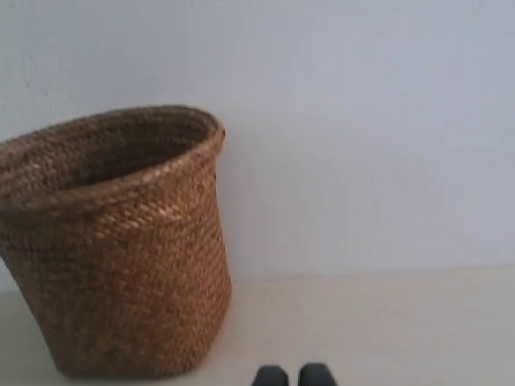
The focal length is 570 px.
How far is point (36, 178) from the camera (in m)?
0.679
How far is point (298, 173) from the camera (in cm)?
70.1
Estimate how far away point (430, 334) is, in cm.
62.2
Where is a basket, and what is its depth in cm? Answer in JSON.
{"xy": [96, 207], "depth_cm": 46.3}
